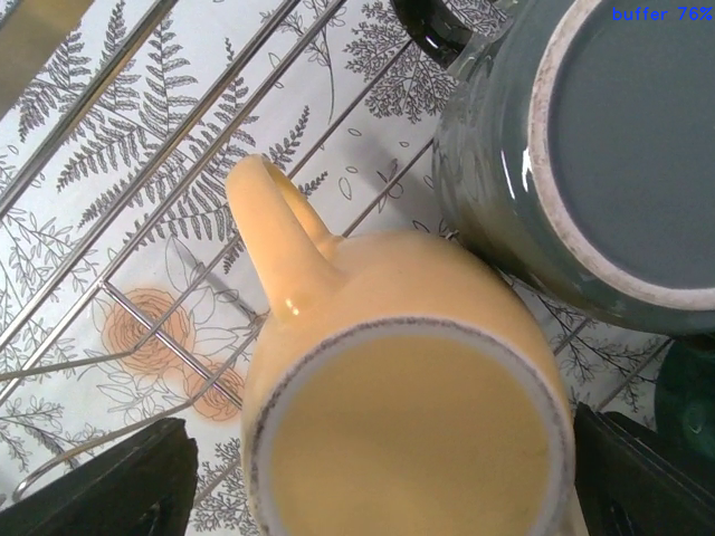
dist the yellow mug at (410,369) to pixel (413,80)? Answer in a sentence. That's roughly 15.3 centimeters.
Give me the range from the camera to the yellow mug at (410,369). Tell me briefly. Roughly 7.8 centimeters.
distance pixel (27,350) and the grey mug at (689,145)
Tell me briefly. Just about 26.1 centimeters.
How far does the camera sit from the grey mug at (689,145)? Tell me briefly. Depth: 8.8 centimeters.
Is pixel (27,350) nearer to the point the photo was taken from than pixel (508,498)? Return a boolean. false
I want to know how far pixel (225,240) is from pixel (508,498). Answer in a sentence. I get 16.5 centimeters.
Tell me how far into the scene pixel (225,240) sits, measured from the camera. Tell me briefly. Roughly 21.2 centimeters.
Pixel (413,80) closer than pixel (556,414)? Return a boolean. false
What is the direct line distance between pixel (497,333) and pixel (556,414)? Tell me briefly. roughly 1.7 centimeters
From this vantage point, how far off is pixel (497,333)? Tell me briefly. Roughly 7.8 centimeters.
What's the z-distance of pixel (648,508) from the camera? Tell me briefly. Around 7.3 centimeters.
